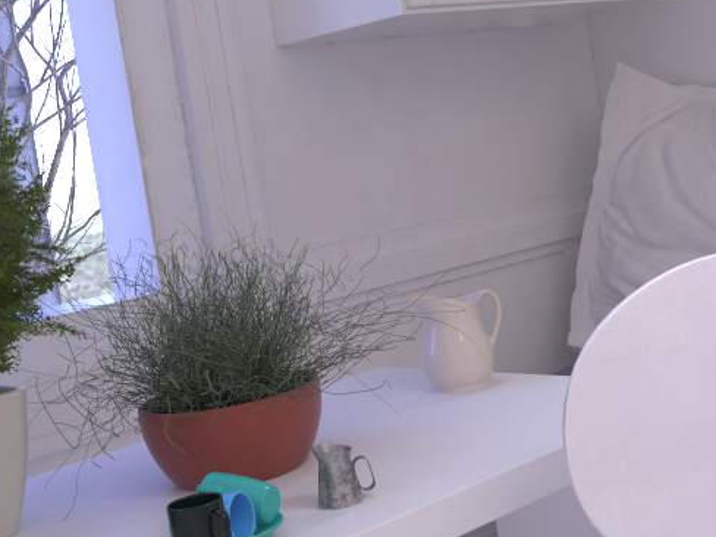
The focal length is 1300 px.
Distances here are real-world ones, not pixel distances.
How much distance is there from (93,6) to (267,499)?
1.33 meters

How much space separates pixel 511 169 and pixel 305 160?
1.90 feet

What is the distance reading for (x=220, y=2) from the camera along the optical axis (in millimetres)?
2492

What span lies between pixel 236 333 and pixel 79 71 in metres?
1.04

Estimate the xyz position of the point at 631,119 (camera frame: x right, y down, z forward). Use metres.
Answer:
(0.63, -0.34, 2.92)

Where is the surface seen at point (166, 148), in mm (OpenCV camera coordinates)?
(-355, -225, 2471)

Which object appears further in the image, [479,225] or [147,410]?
[479,225]

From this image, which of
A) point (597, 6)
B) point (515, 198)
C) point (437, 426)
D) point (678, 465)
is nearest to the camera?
point (678, 465)

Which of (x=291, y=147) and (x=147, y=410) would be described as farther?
(x=291, y=147)

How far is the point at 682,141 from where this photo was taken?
2.83 m

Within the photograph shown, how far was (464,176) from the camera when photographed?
2.89 metres

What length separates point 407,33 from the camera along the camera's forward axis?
272 cm

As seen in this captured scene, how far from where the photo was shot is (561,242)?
306 cm

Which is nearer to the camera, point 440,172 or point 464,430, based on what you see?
point 464,430

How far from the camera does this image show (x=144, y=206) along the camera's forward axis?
2.45 m

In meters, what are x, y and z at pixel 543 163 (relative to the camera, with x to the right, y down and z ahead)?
(0.44, -0.25, 3.05)

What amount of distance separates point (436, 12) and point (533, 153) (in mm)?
769

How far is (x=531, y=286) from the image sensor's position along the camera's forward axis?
9.88 feet

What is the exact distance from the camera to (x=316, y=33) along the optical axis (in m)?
2.48

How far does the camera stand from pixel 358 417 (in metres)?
1.97

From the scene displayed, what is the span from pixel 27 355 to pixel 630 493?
1.25 m

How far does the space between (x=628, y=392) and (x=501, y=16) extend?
1407 millimetres

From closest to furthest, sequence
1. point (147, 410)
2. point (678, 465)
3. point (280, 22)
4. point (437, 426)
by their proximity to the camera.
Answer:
point (678, 465), point (147, 410), point (437, 426), point (280, 22)
